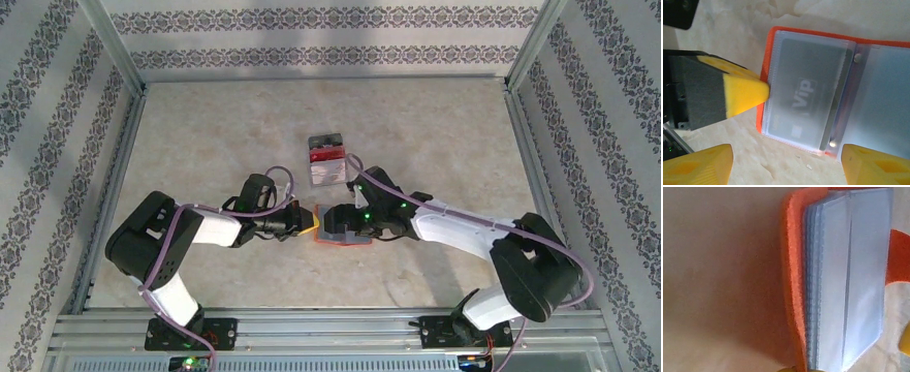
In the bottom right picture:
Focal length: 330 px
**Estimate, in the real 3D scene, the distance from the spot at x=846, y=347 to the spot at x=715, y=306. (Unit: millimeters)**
78mm

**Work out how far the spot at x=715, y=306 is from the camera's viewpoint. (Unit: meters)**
0.104m

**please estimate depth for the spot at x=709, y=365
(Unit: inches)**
4.2in

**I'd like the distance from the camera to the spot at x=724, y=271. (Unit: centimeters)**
10.4cm

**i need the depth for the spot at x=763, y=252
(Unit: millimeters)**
119mm

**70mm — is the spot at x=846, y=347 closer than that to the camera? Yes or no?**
no

